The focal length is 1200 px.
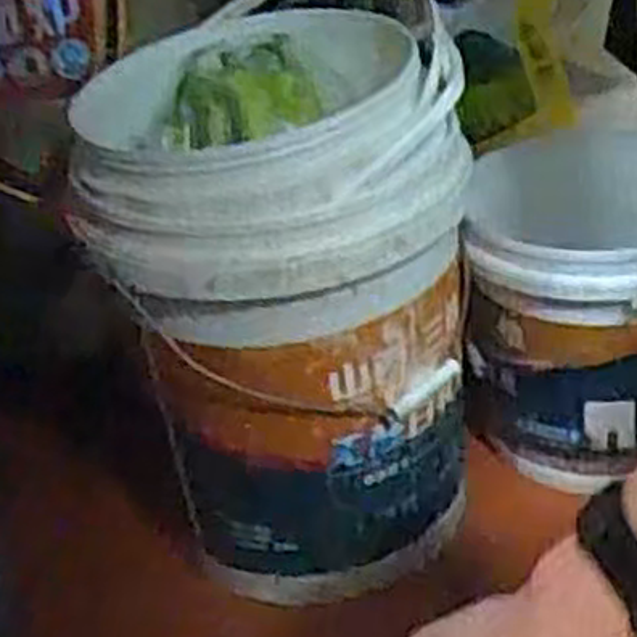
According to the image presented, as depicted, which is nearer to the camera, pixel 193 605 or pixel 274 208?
pixel 274 208

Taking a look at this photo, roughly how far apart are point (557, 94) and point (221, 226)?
513mm

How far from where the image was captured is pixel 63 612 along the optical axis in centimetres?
102.6

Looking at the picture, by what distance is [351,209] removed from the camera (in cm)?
84.6

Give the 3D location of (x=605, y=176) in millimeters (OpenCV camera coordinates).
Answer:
(283, -141, 1167)

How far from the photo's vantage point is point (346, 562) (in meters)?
1.022

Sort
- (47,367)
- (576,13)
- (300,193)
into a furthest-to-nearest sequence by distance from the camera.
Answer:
(576,13)
(47,367)
(300,193)

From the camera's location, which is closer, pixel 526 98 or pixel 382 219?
pixel 382 219

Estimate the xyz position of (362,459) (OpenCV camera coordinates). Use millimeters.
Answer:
(36, 112, 964)

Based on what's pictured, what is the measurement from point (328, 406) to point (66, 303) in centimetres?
30.6

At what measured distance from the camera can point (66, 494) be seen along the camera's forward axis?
1.072 m

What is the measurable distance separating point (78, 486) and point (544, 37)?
622 millimetres

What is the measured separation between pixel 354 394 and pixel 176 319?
153 millimetres

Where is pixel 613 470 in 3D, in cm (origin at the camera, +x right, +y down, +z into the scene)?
(27.0, 14.0, 108.9)

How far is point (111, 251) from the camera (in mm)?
875

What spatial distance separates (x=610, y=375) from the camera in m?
1.056

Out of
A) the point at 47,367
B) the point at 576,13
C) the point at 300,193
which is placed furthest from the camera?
the point at 576,13

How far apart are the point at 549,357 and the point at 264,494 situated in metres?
0.281

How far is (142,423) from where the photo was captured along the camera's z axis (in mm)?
1130

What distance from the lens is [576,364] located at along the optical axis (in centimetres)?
105.7

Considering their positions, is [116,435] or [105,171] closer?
[105,171]

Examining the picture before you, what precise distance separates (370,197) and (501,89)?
1.307 feet

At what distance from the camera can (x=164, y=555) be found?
3.657 ft
